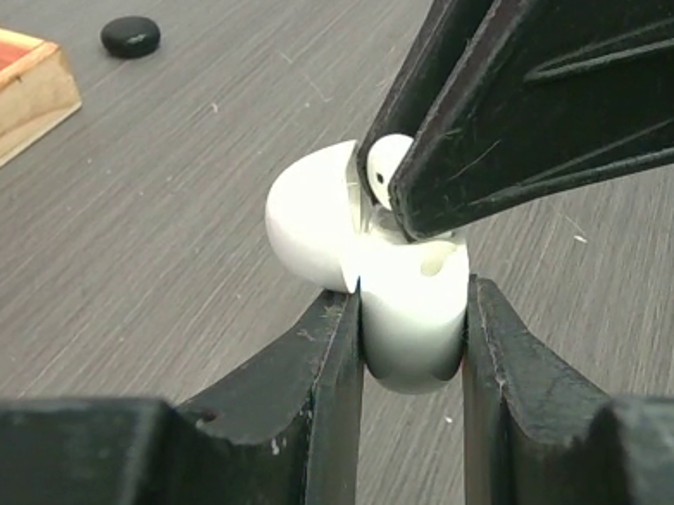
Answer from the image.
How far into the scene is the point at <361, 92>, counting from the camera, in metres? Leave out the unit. 0.548
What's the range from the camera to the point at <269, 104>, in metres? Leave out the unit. 0.542
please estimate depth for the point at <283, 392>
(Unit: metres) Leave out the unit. 0.085
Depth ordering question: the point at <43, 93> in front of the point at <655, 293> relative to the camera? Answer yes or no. no
